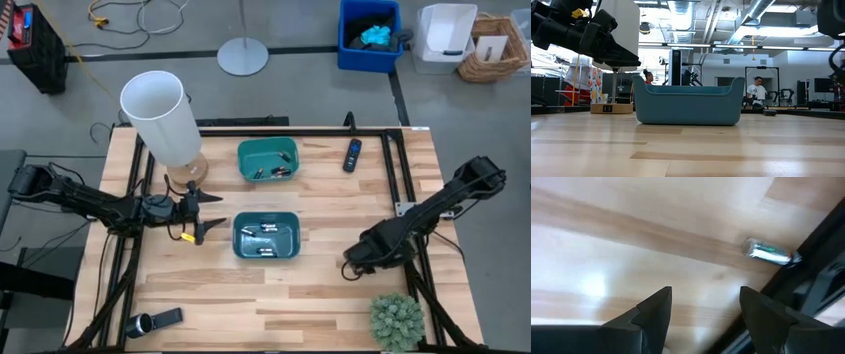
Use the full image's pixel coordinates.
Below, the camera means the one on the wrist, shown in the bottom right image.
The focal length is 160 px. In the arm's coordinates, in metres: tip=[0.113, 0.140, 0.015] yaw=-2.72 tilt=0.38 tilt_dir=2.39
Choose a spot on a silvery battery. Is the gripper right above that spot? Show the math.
Silvery battery: pixel (770, 252)
Where the gripper would land: (698, 269)
Offset right in the picture ≈ 0.053 m
Offset up in the picture ≈ 0.016 m
Picture right, in the arm's axes = (cos(yaw), sin(yaw)) = (cos(-2.72), sin(-2.72)) = (-0.912, -0.409)
Picture up, in the arm's axes = (-sin(yaw), cos(yaw)) = (0.409, -0.912)
Move = offset right × picture right + offset up × picture up = 0.053 × (-0.912, -0.409) + 0.016 × (0.409, -0.912) = (-0.042, -0.036) m
Target = tip + move = (0.113, 0.140) + (-0.042, -0.036) = (0.071, 0.104) m
Length of the move = √((-0.042)² + (-0.036)²) = 0.055 m
Lined up (within 0.02 m)? 0.055 ≥ 0.02, so no
